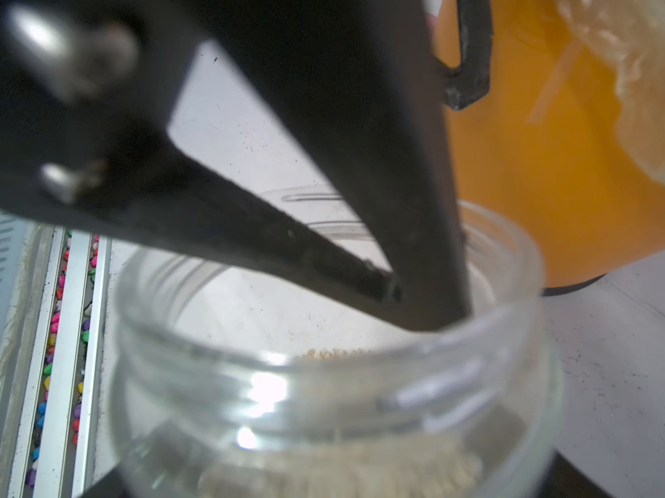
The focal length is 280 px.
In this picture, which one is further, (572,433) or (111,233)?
(572,433)

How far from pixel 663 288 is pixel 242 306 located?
38.9cm

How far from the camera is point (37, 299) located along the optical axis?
285 millimetres

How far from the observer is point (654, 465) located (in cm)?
20.5

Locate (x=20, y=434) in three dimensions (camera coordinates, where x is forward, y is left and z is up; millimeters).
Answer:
(243, 261, -145)

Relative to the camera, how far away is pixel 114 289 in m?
0.28

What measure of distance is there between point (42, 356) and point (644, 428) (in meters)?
0.52

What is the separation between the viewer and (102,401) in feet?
0.81

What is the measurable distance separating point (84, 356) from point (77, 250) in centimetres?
10.7

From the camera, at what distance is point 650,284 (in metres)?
0.25

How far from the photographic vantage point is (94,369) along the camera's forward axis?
258 mm

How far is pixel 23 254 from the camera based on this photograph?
0.990ft

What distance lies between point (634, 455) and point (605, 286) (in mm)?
125

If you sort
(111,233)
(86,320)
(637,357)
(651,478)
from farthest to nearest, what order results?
(86,320)
(637,357)
(651,478)
(111,233)

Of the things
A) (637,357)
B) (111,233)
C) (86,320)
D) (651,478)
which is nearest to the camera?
(111,233)

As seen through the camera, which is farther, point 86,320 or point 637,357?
point 86,320

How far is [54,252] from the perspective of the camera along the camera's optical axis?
0.999ft

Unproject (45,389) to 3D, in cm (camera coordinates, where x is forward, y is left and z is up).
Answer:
(25.8, 25.7, -11.8)

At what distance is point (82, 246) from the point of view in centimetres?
30.5

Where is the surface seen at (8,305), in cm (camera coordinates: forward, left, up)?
(28.2, 31.8, -5.2)

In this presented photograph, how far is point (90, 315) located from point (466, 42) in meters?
0.36

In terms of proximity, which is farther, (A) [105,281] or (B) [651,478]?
(A) [105,281]

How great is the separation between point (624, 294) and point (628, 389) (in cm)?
7.7
